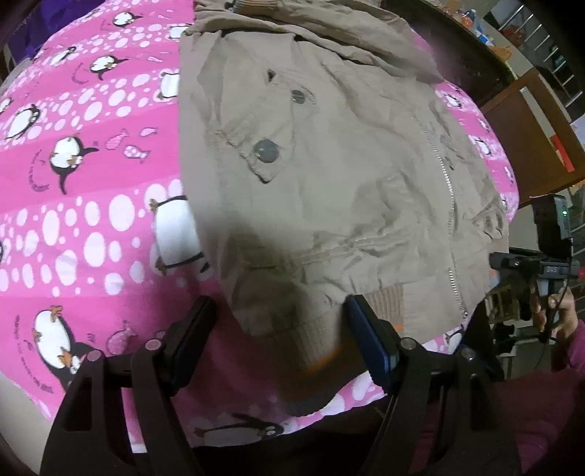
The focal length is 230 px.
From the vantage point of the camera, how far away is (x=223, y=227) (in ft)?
0.36

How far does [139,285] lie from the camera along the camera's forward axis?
103 mm

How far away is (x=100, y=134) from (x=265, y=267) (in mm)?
159

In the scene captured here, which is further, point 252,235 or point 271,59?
point 271,59

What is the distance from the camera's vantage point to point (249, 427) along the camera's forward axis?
0.10 m

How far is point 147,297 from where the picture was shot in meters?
0.10

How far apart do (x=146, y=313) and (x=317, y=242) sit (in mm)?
103

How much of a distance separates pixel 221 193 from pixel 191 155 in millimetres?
31

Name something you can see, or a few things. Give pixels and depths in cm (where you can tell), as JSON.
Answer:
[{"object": "tan jacket", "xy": [340, 176], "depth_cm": 14.5}, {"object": "ribbed hem", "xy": [314, 330], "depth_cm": 11.1}, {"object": "pink penguin-print blanket", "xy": [91, 205], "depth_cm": 10.3}, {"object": "maroon sleeve", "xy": [530, 403]}]

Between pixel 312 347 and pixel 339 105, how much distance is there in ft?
0.63

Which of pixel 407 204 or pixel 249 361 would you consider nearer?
pixel 249 361

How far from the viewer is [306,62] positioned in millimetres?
183

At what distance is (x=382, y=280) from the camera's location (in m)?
0.13

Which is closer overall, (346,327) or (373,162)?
(346,327)

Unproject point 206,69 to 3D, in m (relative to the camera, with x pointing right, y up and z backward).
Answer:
(-0.059, 0.135, -0.134)

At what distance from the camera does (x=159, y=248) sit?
111mm

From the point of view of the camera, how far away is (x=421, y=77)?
10.17 inches

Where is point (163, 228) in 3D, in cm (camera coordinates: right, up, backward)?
(-6.6, 0.6, -11.4)
